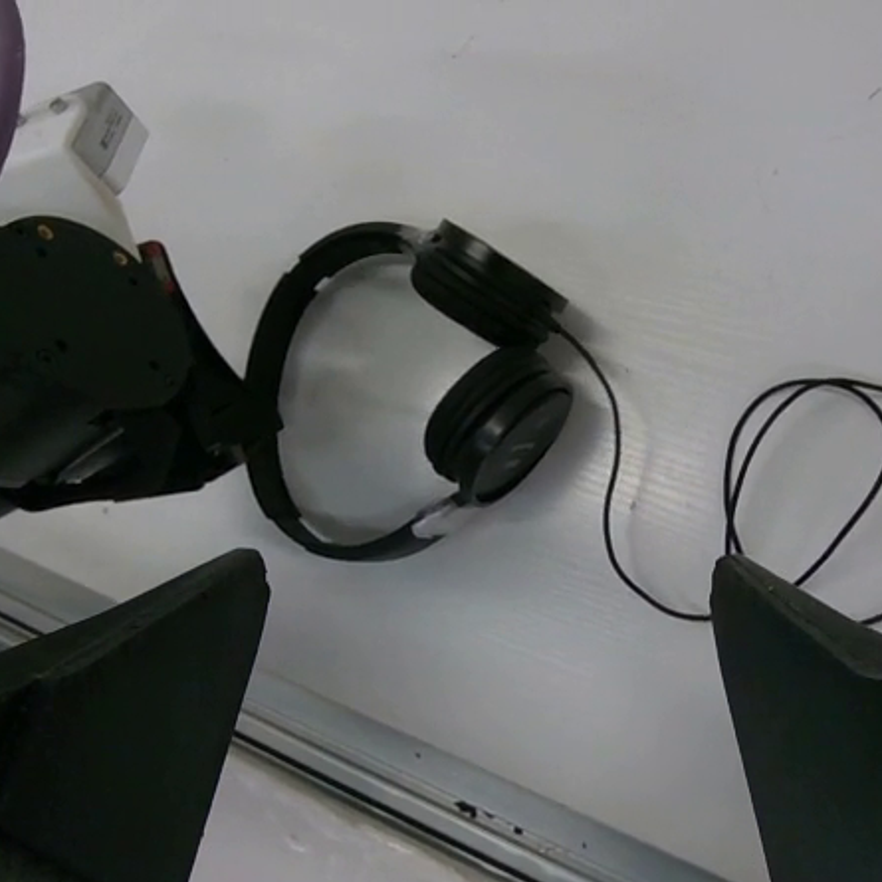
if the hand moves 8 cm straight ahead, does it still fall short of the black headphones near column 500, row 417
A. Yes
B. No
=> A
